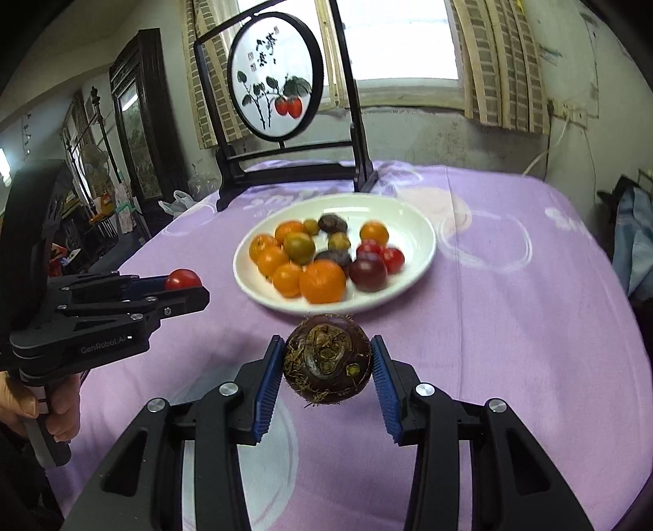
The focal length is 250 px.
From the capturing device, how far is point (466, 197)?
37.2 cm

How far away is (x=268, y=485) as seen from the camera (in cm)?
13.5

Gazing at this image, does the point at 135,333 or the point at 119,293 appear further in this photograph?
the point at 119,293

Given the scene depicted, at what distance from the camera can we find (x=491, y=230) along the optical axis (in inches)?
11.74

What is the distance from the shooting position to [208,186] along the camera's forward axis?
141.3 centimetres

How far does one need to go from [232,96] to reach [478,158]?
930 mm

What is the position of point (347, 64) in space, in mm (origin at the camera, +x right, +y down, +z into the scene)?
(33, -361, 310)

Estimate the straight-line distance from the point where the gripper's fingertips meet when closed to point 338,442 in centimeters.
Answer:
9.0

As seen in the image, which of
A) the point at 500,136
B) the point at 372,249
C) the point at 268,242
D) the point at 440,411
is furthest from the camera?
the point at 500,136

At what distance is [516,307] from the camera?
8.07 inches

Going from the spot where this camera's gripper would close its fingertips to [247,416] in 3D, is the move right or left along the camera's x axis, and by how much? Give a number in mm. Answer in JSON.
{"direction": "left", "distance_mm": 26}

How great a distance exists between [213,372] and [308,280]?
13.5cm

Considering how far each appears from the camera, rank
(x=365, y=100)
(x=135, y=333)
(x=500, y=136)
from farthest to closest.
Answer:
(x=365, y=100), (x=500, y=136), (x=135, y=333)

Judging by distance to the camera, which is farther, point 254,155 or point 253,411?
point 254,155

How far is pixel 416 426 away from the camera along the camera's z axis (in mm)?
65

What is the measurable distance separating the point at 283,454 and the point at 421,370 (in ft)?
0.430

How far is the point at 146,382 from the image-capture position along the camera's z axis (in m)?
0.216

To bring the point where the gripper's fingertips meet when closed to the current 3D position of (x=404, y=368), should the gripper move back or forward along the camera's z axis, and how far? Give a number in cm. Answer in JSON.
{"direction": "back", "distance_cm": 3.7}

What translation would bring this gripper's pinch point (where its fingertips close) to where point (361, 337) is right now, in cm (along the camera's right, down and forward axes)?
(1.4, -1.0, -1.8)

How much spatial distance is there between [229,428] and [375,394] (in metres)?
0.150

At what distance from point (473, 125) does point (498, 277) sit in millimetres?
873

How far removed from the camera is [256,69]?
1.210 ft

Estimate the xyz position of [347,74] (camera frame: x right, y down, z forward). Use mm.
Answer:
(33, -347, 326)

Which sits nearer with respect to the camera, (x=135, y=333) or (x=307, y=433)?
(x=135, y=333)

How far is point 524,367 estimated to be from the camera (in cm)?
15.9

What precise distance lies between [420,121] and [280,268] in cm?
94.3

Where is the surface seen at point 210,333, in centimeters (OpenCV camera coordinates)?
(-13.3, 6.3, 26.1)
